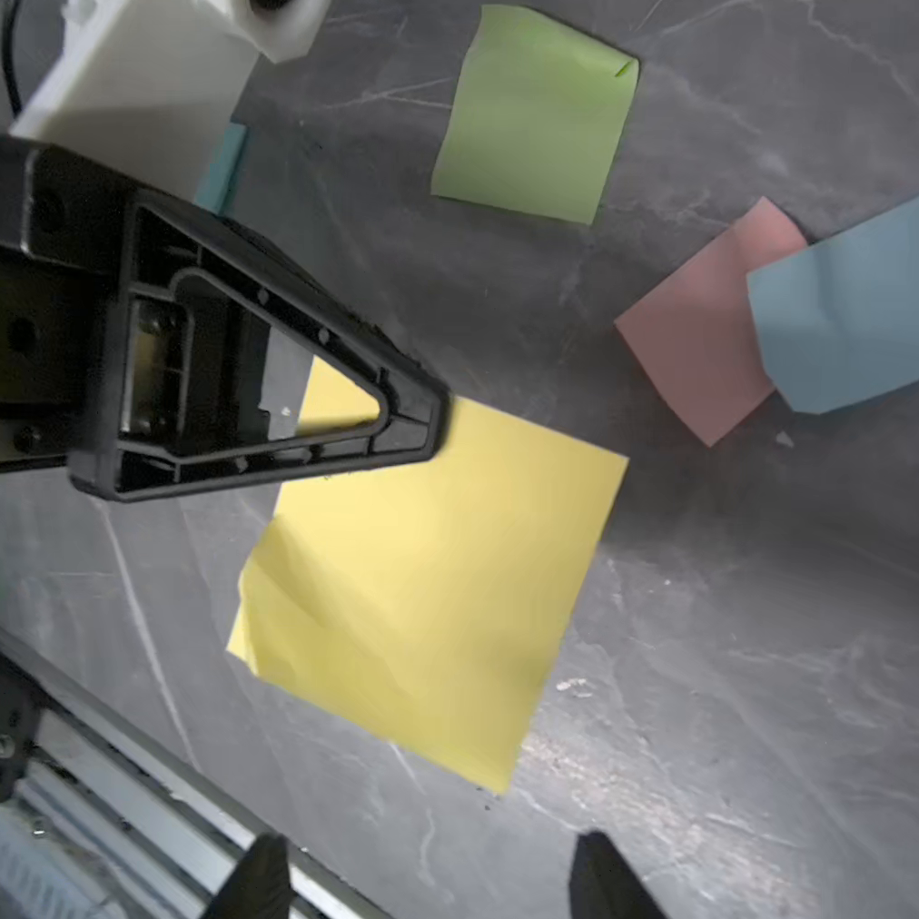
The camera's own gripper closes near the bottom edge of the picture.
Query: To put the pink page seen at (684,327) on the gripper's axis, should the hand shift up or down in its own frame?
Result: Up
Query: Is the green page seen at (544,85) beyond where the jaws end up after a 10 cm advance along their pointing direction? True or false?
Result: True
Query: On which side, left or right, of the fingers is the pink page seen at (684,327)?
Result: Right
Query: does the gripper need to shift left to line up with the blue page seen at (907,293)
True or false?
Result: False
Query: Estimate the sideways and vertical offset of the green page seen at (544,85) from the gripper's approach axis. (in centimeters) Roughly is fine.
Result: Right by 5 cm, up by 12 cm
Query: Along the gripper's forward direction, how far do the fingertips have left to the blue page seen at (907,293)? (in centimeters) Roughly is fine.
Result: 14 cm
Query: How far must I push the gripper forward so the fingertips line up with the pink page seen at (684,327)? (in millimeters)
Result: 169 mm
